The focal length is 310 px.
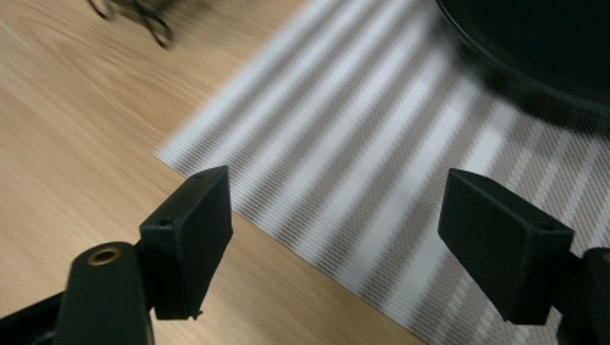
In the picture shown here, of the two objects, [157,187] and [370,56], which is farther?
[370,56]

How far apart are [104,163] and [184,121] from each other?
5.0 centimetres

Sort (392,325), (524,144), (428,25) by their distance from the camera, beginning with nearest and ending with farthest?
(392,325) → (524,144) → (428,25)

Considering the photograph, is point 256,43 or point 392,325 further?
point 256,43

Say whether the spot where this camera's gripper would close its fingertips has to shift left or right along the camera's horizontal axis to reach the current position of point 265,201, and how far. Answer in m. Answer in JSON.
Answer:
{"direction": "left", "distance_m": 0.028}

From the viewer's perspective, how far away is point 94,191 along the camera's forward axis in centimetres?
16.6

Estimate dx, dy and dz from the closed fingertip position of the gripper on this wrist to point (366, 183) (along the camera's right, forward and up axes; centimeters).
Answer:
(2.2, 4.4, 0.1)

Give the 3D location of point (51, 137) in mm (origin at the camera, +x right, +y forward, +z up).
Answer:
(-151, 185, 21)

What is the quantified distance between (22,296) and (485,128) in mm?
242

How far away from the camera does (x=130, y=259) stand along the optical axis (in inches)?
2.43

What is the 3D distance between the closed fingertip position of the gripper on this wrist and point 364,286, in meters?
0.052

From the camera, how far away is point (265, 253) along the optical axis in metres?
0.145

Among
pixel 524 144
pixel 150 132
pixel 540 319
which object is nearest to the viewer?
pixel 540 319

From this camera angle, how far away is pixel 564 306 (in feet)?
0.212

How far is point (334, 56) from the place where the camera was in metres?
0.196

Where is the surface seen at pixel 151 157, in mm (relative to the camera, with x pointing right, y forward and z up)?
(-85, 173, 8)

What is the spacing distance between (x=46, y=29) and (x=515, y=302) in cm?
31.8

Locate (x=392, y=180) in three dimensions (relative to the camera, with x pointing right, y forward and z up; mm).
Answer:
(44, 156, -4)

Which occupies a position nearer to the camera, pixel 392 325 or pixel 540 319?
pixel 540 319

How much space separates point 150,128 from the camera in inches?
7.17

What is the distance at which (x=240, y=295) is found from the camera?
0.452 feet

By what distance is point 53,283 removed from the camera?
0.146 metres

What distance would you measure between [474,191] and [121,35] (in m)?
0.246

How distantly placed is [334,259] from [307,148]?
6.0 cm

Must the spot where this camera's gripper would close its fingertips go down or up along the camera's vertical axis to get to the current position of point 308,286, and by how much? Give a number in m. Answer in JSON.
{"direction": "down", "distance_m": 0.044}

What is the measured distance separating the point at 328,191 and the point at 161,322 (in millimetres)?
95

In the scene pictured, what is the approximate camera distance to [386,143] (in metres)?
0.166
